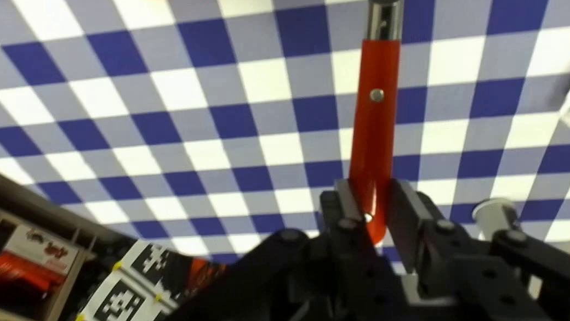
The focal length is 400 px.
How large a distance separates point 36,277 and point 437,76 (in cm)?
181.7

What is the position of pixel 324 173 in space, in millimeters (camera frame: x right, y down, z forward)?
(44, 15, 444)

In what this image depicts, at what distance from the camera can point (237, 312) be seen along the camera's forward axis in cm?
8.9

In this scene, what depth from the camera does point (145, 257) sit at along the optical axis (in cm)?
152.8

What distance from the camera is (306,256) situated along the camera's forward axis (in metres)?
0.11

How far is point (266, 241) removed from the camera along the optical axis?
0.12 metres

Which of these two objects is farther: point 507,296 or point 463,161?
point 463,161

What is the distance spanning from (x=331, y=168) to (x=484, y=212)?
0.19 metres

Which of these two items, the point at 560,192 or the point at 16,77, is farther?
the point at 560,192

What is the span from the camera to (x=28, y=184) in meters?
0.50

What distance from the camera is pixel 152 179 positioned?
474 millimetres

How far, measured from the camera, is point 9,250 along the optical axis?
1625mm

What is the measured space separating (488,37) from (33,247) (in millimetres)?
1881

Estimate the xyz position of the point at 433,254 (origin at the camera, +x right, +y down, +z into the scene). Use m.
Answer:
(0.043, 0.028, 0.116)

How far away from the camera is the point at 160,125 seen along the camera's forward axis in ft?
1.35

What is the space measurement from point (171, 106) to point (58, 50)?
104 millimetres

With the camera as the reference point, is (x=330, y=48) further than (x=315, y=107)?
No

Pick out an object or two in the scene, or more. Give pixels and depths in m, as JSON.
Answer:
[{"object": "handle", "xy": [376, 107], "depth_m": 0.151}]
